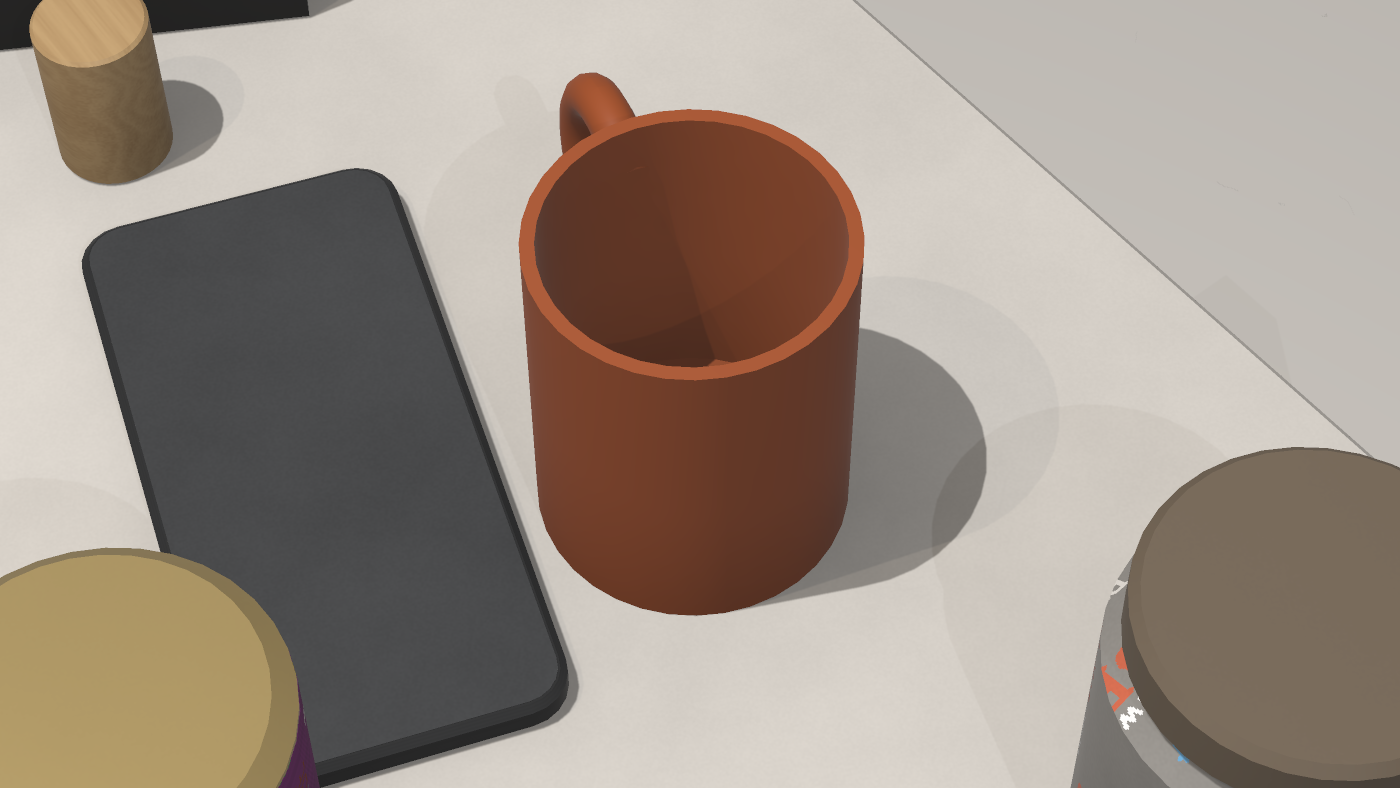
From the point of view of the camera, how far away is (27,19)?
746 mm

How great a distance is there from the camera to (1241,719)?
1.750ft

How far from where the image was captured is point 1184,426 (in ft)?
2.262

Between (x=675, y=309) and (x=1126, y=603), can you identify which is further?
(x=675, y=309)

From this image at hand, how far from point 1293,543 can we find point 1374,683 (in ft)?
0.100

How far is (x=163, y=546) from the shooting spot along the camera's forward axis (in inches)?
26.09

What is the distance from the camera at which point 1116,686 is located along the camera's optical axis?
1.832 ft

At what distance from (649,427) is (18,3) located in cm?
22.4

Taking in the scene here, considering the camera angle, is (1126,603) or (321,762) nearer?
(1126,603)

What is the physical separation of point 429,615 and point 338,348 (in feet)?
0.238

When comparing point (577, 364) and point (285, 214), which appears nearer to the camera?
point (577, 364)

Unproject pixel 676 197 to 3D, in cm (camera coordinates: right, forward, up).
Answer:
(-0.5, 65.0, 4.1)

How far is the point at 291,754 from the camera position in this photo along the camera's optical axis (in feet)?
1.667

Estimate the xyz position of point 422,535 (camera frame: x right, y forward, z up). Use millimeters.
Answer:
(-58, 663, -30)

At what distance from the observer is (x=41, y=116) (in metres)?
0.742

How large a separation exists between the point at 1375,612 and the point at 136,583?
21.2 centimetres

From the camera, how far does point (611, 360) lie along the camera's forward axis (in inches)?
23.45
